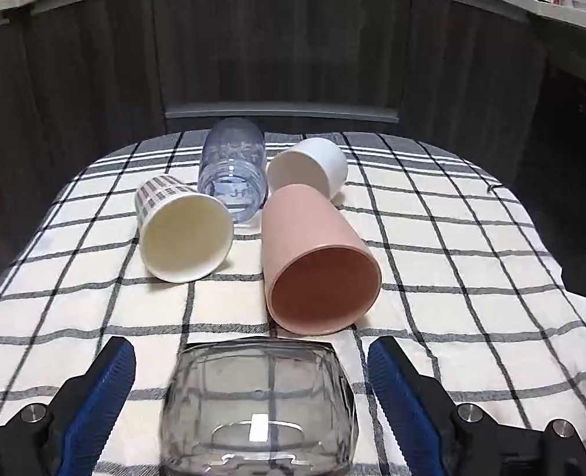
From the camera, how far is the point at (x=324, y=378)? Answer in centimetres.
11.0
How much more distant from the viewpoint is the point at (x=511, y=150) than the point at (x=395, y=469)? Answer in centimetres.
72.1
Which is more close to camera, the point at (x=145, y=382) or the point at (x=494, y=96)?
point at (x=145, y=382)
How far is the point at (x=494, y=96) away from the point at (x=511, y=150)? Answer in centimetres.
17.6
Which is nearer in depth, the point at (x=9, y=213) or the point at (x=280, y=317)?
point at (x=280, y=317)
Could you tell me how far apart the point at (x=280, y=317) and the point at (x=324, y=378) really are? Answer in centimetres.
11.9
